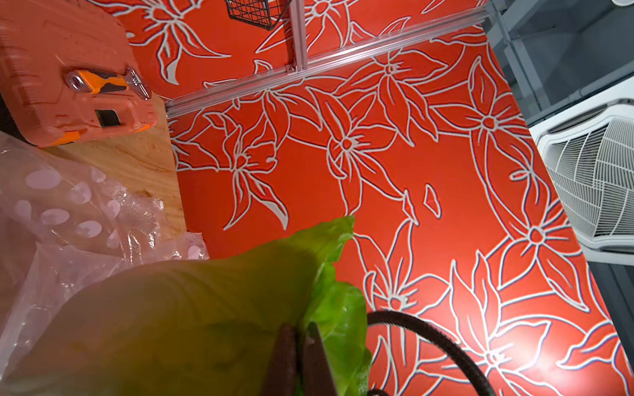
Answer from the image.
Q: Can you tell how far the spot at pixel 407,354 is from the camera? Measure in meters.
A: about 0.689m
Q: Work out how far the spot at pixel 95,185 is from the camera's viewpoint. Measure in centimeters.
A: about 33.2cm
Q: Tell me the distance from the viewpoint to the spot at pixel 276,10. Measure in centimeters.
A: about 54.6cm
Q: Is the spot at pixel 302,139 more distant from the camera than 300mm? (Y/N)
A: Y
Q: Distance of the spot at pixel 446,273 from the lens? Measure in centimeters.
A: about 71.2cm
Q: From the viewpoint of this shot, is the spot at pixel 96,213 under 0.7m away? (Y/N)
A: Y
